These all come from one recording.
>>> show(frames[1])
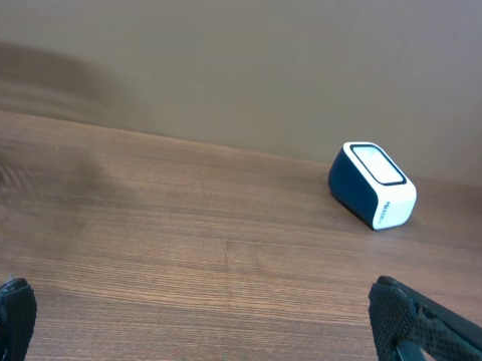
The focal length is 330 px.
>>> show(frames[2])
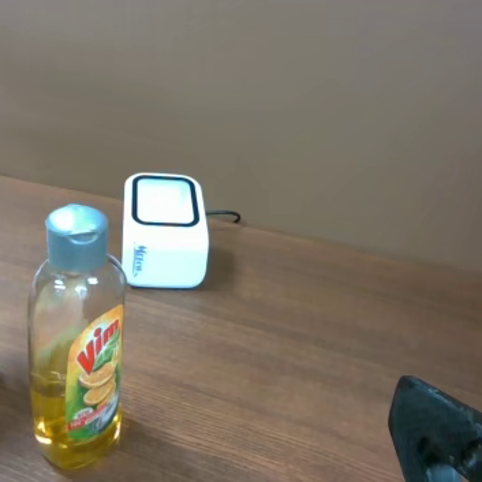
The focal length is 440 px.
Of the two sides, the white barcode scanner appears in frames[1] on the right.
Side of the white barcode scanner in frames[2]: left.
